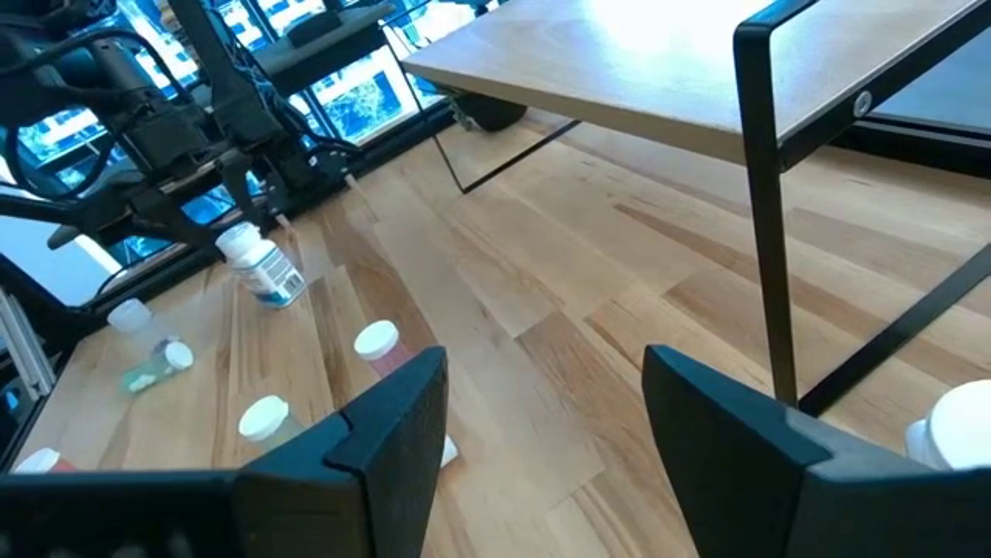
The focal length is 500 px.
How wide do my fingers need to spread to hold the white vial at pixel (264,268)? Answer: The true width of the white vial at pixel (264,268) is 4.8 centimetres.
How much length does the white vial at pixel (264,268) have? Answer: The length of the white vial at pixel (264,268) is about 9.3 centimetres.
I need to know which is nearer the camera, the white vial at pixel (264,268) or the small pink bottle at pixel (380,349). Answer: Out of the white vial at pixel (264,268) and the small pink bottle at pixel (380,349), closest to the camera is the small pink bottle.
